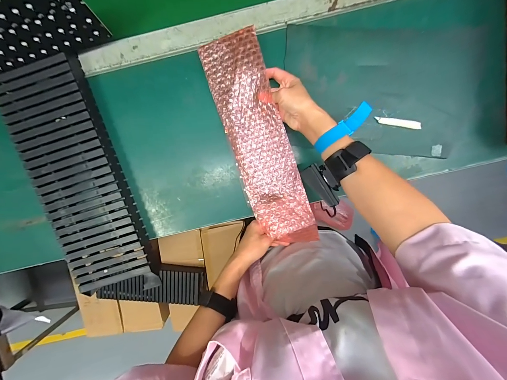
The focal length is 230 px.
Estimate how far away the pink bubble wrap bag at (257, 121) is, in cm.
37.8
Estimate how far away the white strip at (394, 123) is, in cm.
39.1
